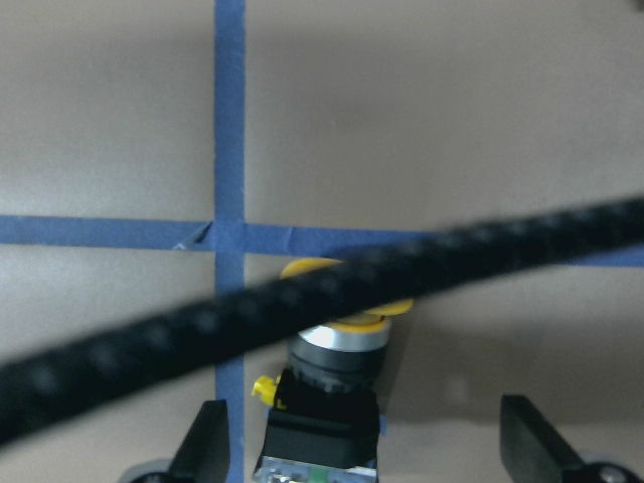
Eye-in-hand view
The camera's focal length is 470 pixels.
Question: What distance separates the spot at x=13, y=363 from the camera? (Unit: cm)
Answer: 16.4 cm

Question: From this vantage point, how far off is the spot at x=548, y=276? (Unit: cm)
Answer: 15.4 cm

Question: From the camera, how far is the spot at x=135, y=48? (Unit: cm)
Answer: 15.3 cm

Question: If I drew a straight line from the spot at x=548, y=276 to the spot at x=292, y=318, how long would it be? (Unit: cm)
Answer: 8.6 cm

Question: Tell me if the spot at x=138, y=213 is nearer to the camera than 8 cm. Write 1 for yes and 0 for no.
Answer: 0

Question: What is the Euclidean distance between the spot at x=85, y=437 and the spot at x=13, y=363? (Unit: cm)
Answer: 3.6 cm

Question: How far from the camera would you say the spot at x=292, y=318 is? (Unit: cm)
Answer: 15.6 cm

